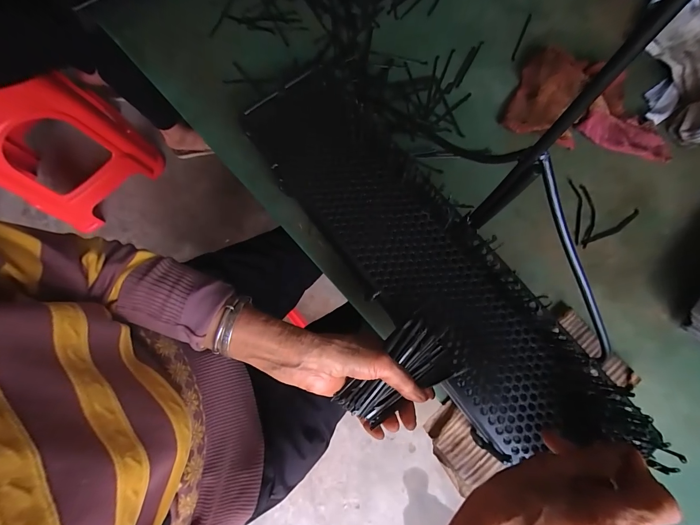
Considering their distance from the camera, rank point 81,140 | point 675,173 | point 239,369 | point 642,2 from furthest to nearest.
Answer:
point 81,140 → point 642,2 → point 675,173 → point 239,369

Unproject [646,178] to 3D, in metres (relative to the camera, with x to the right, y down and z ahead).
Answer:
(0.448, -0.127, 0.473)

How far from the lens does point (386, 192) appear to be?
0.386 meters

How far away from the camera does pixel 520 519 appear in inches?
8.45

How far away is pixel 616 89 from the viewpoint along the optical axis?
1.570ft

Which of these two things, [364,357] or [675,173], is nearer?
[364,357]

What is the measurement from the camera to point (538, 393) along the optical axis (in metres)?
0.335

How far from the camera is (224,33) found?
1.814 feet

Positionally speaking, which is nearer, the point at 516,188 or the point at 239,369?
the point at 516,188

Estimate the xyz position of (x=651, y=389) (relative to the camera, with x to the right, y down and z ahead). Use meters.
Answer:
(0.398, 0.167, 0.413)

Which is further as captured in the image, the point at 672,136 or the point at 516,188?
the point at 672,136

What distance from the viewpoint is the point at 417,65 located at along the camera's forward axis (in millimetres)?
505

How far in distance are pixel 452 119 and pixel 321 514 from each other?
1049 mm

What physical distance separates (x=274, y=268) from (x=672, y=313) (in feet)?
1.924

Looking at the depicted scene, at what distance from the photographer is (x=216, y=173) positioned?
1.106m

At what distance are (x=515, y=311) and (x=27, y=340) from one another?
42.4cm

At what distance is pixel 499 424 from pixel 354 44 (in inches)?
22.78

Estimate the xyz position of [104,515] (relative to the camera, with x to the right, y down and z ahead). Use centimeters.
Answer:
(-15.4, 15.8, 19.5)

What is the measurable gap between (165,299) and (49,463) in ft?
0.473

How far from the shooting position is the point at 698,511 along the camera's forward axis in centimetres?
37.8

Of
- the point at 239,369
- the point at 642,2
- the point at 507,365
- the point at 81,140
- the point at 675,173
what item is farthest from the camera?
the point at 81,140

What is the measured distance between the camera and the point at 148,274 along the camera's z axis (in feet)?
0.975

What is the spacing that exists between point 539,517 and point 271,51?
26.23 inches
